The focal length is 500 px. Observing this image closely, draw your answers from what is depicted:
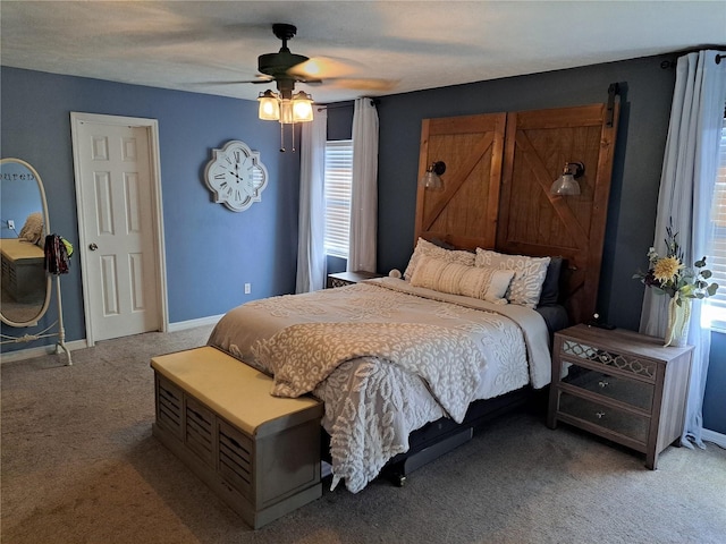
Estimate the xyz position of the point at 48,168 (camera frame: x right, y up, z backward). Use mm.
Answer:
(-2662, 878, -4242)

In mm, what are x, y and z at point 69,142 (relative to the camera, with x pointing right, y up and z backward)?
(-2532, 1122, -4332)

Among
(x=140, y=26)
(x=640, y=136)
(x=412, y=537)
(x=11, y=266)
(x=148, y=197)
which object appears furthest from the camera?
(x=148, y=197)

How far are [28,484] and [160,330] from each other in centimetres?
259

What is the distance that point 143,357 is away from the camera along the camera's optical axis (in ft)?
14.5

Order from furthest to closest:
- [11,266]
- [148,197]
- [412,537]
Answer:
[148,197], [11,266], [412,537]

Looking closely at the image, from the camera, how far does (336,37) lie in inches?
115

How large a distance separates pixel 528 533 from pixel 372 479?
77 centimetres

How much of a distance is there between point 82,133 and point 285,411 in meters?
3.49

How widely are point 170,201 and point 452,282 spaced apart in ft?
9.71

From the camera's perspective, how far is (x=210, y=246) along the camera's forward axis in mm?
5398

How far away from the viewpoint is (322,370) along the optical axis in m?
2.51

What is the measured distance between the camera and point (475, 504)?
2.54 m

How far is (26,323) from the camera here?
13.9ft

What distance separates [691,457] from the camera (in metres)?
3.04

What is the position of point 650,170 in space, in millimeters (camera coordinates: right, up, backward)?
(1892, 668, -3301)

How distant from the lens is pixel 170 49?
10.8 feet

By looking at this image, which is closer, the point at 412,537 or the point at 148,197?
the point at 412,537

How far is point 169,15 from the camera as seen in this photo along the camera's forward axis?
2.61 metres

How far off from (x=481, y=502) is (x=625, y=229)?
2.09 m

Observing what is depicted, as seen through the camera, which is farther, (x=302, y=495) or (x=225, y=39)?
(x=225, y=39)

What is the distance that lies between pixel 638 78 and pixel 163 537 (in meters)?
3.82

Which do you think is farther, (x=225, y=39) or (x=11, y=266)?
(x=11, y=266)
